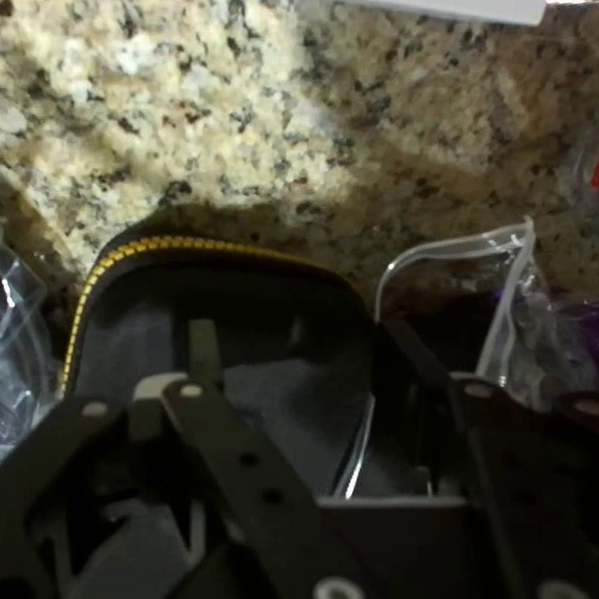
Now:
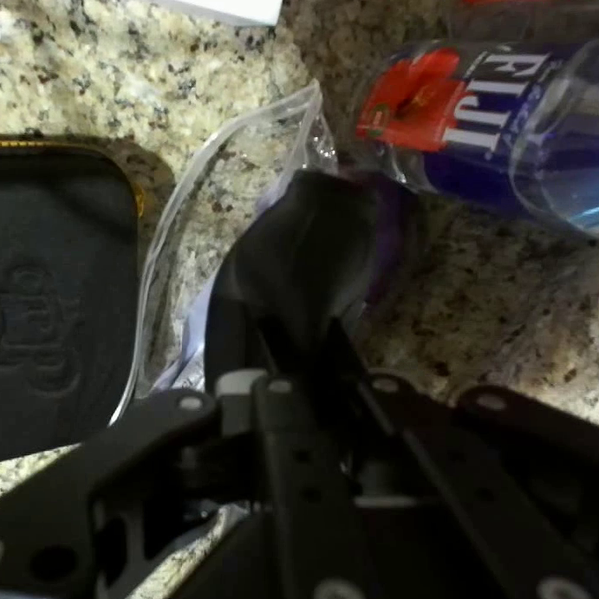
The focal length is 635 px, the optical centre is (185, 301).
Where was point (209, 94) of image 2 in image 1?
[407, 115]
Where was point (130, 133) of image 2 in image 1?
[302, 176]
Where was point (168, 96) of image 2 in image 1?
[353, 123]
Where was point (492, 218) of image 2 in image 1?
out of view
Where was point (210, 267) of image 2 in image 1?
hidden
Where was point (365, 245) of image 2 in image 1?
moved
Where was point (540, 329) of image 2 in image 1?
out of view
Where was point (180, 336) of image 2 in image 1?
hidden
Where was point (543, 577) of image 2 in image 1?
on the gripper
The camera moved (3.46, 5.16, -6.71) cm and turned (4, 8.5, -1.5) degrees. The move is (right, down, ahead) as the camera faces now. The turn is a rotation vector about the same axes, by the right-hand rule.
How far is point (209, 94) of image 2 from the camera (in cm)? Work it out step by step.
In image 1: (407, 115)
Lens distortion: small
Without the rotation = (407, 115) rotated by (-4, -8.5, 1.5) degrees = (307, 173)
Shift in x = 307 − 209 = 98 px
Pixels from centre = 307 − 185 = 122 px
Depth = (focal length × move right − pixels from centre × move ahead) ÷ shift = (635 × 3.46 − 122 × (-6.71)) ÷ 98 = (2197.1 − (-818.62)) ÷ 98 = 3015.72 ÷ 98 = 30.8 cm
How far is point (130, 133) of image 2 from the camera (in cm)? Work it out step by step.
In image 1: (302, 176)
Lens distortion: small
Without the rotation = (302, 176) rotated by (-4, -8.5, 1.5) degrees = (208, 225)
Shift in y = 225 − 133 = 92 px
Pixels from centre = 225 − 301 = -76 px
Depth = (focal length × move down − pixels from centre × move ahead) ÷ shift = (635 × 5.16 − (-76) × (-6.71)) ÷ 92 = (3276.6 − 509.96) ÷ 92 = 2766.64 ÷ 92 = 30.1 cm
